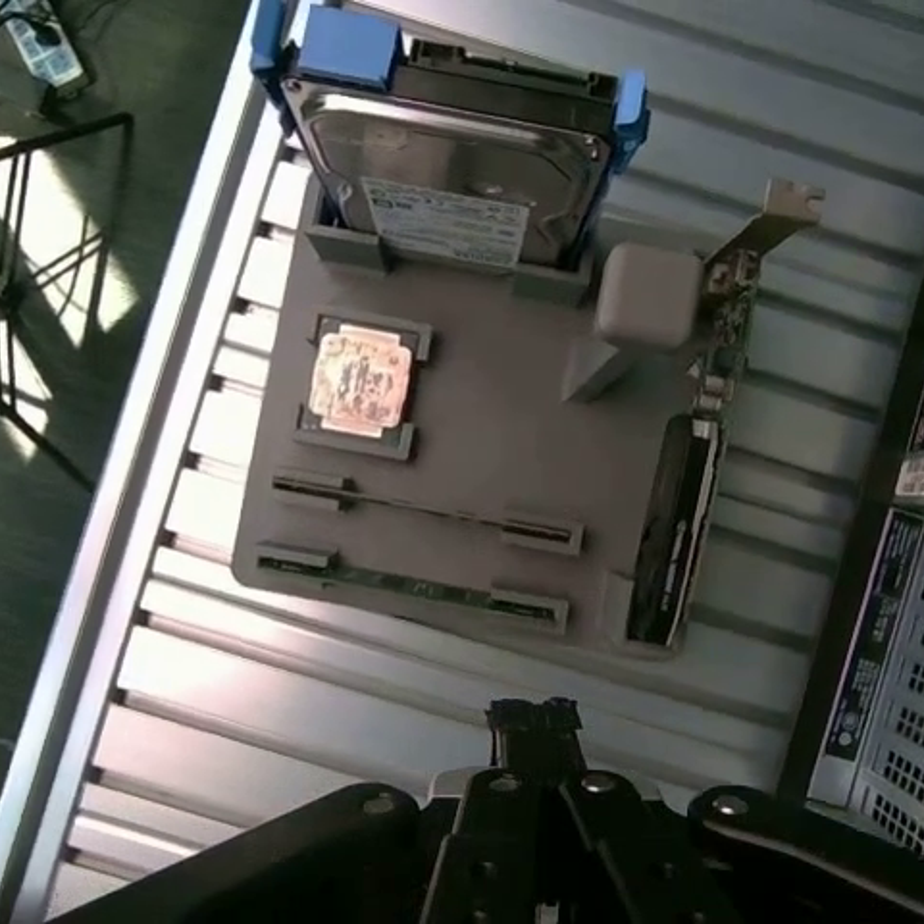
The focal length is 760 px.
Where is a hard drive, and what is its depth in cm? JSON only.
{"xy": [476, 162], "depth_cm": 24.3}
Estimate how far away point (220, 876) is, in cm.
8.2
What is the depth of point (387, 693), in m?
0.367
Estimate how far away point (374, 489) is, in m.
0.362
